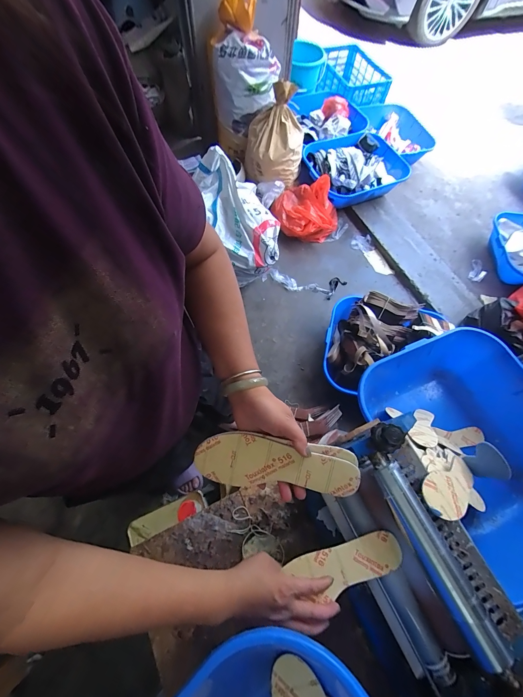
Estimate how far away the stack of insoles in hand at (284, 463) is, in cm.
40.1
